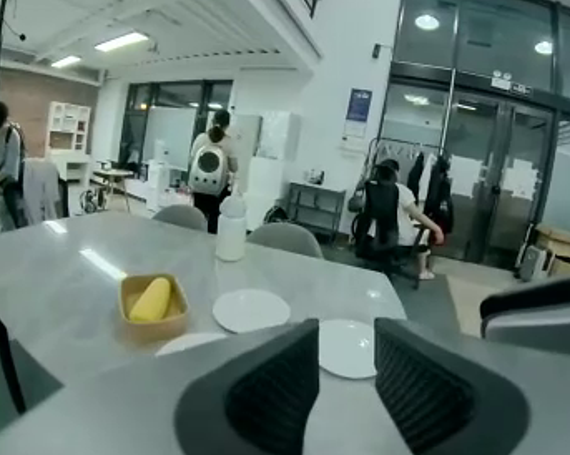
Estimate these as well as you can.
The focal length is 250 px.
1. Which is the closer of the two, the spot at pixel column 391, row 229 or the spot at pixel column 506, row 178?
the spot at pixel column 391, row 229
2. Which is the far one, the spot at pixel column 280, row 100 or the spot at pixel column 424, row 160?
the spot at pixel column 280, row 100
3. Guess how far the spot at pixel column 276, row 77 is from the lens. [meters]
roughly 3.4 m
4. What's the depth to the spot at pixel column 512, row 2 in meters?
roughly 1.9 m
